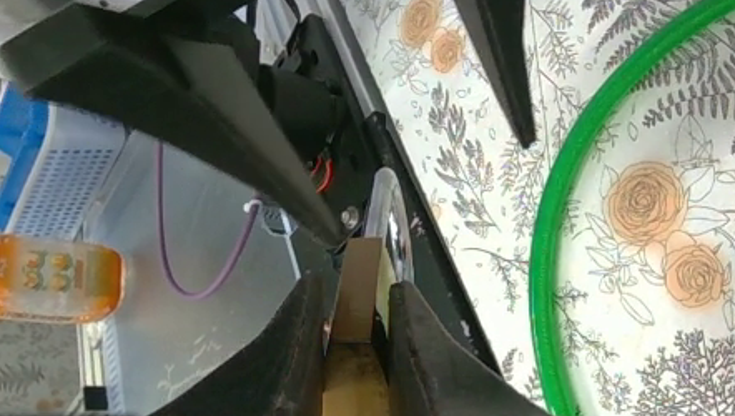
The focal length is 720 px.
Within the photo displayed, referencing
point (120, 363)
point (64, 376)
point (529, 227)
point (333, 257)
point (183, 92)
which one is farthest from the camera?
point (64, 376)

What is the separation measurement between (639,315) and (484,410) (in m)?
0.27

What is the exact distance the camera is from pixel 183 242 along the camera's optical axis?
0.71 meters

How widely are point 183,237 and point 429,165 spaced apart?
0.35m

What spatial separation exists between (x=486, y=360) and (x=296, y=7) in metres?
0.34

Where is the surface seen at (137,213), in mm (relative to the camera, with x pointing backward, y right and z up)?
(-819, -263, -6)

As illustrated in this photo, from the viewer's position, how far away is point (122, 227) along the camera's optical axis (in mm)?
851

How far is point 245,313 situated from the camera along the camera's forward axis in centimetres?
59.4

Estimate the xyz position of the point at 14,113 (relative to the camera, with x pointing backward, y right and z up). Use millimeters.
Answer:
(-966, -479, 127)

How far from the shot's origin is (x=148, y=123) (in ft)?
0.56

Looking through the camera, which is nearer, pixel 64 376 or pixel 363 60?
pixel 363 60

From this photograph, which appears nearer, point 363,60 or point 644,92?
point 644,92

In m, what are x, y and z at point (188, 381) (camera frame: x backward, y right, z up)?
(-0.654, -0.163, -0.158)

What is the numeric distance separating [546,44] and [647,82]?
0.07 meters

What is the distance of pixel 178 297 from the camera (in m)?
0.70

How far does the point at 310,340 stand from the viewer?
10.8cm

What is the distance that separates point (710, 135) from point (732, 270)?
0.06 meters

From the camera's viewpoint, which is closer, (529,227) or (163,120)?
(163,120)

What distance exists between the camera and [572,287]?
1.169ft

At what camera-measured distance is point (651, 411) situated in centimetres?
31.5

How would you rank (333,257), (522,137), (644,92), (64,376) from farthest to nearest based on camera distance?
(64,376) > (333,257) > (644,92) > (522,137)

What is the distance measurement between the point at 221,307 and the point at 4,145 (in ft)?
1.85

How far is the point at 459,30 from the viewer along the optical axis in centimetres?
45.0
